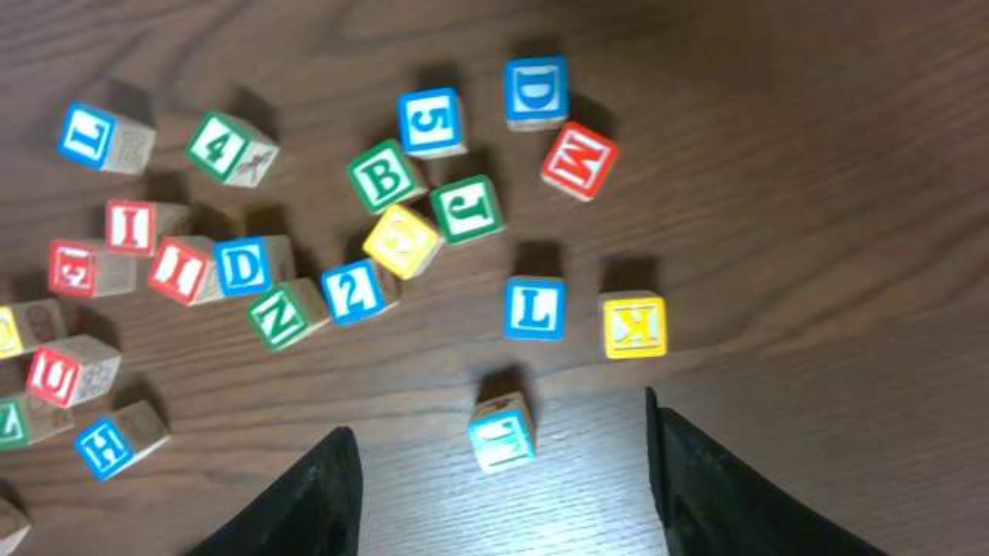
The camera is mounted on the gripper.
Operator: depth from camera for the yellow-topped block located at [404, 241]
Robot: 265 mm, roughly.
Operator: Does the yellow-topped block located at [404, 241] fit in 14 mm of space side to side? Answer yes or no.
Robot: no
